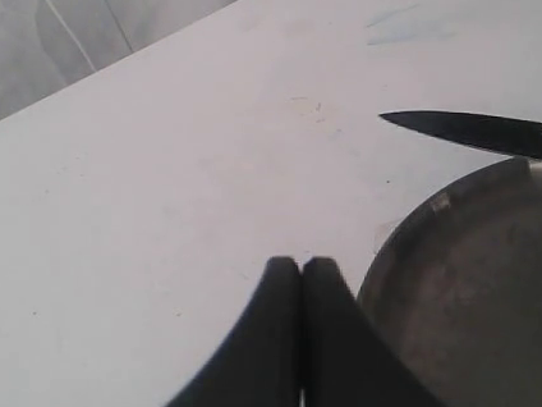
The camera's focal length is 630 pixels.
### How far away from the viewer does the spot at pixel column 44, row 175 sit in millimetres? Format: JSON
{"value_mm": 609}

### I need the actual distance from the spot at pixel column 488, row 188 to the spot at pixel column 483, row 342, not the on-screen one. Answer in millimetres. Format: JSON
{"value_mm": 97}

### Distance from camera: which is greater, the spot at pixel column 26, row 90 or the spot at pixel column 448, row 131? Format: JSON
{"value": "spot at pixel column 26, row 90"}

